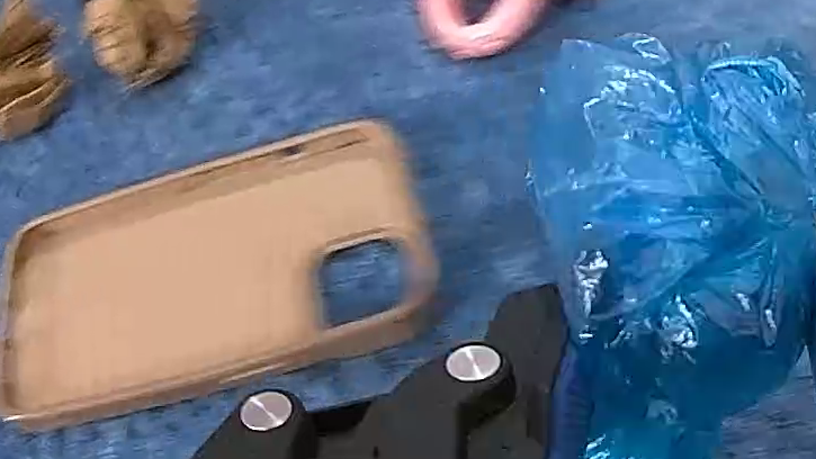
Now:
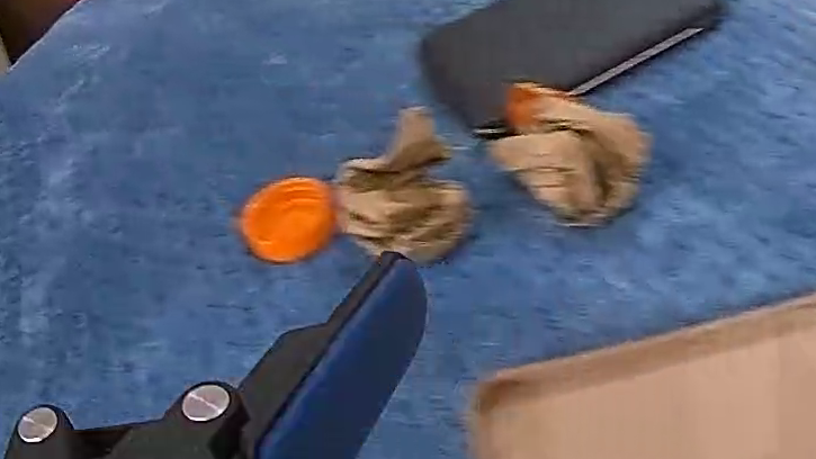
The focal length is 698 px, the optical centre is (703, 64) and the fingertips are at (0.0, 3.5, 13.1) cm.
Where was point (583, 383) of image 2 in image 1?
[93, 230]
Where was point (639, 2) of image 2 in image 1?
out of view
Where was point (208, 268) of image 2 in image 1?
out of view
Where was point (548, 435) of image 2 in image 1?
[60, 281]
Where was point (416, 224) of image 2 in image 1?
[14, 98]
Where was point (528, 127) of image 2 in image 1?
out of view
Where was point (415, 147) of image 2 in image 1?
[17, 27]
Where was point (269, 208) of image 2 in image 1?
out of view
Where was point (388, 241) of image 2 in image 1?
out of view
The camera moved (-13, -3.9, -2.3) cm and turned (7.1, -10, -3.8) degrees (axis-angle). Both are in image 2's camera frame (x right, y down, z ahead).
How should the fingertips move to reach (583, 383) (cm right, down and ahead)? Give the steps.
Same point in image 1: (93, 230)
Lens distortion: too large to triangulate
Estimated depth ≈ 20.0 cm
Right of the camera ≈ -3.8 cm
Down from the camera ≈ 10.0 cm
Offset = (right, down, depth) − fingertips = (-3.8, 10.0, 20.0) − (0.0, 3.5, 13.1) = (-3.8, 6.5, 6.9) cm
Between the fingers? no
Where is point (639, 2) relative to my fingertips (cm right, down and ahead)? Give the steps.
Same point in image 1: out of view, so can't triangulate
Estimated depth ≈ 36.8 cm
Right of the camera = (x − centre x) × depth / focal length = (639 − 703) × 36.8 / 698 = -3.4 cm
Down from the camera = (y − centre y) × depth / focal length = (2 − 64) × 36.8 / 698 = -3.3 cm
Offset = (right, down, depth) − fingertips = (-3.4, -3.3, 36.8) − (0.0, 3.5, 13.1) = (-3.4, -6.8, 23.7) cm
Between the fingers? no
